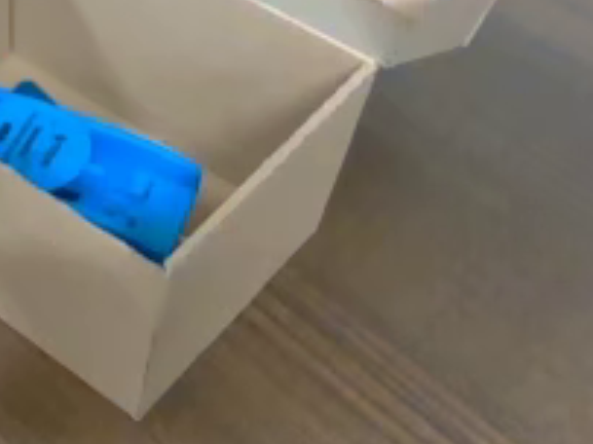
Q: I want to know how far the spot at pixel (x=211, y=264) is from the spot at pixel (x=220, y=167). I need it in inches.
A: around 5.1 in
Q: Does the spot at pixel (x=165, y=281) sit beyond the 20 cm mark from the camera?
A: yes
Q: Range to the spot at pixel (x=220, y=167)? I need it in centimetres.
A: around 46.1 cm
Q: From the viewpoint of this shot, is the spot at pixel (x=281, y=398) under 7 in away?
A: no
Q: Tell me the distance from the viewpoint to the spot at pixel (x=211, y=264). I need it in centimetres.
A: around 33.8 cm
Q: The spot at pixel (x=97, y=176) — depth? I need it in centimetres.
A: around 40.3 cm
